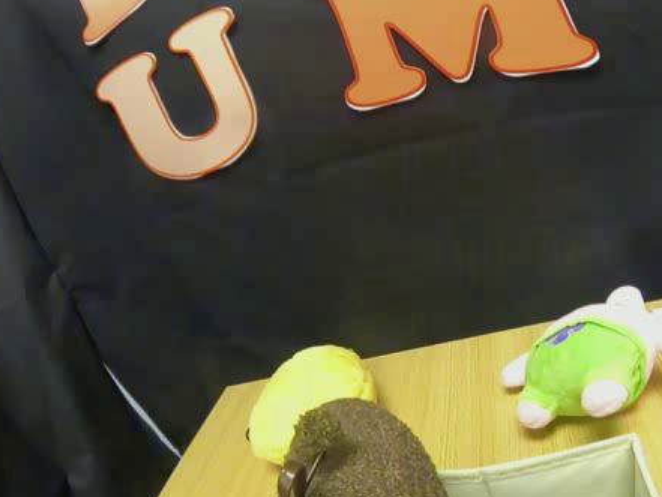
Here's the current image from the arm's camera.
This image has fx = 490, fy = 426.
the surface at (59, 335) distance from viewpoint: 90.2 cm.
distance between the surface at (568, 47) and the surface at (476, 168): 25.1 cm.
closer: the surface at (186, 430) or the surface at (568, 47): The surface at (568, 47).
depth reading for the surface at (593, 406): 35.4 cm.
distance from camera to the surface at (401, 38): 64.4 cm.
the surface at (186, 430) to the surface at (367, 143) dist: 82.5 cm.
sensor-to-surface at (476, 168) distance: 68.8 cm.
